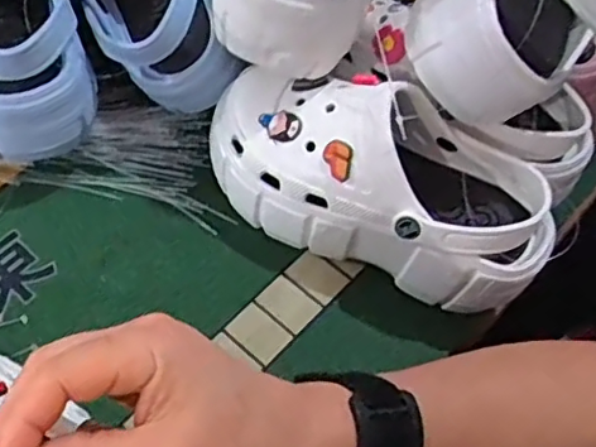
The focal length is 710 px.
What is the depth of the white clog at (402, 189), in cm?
47.7
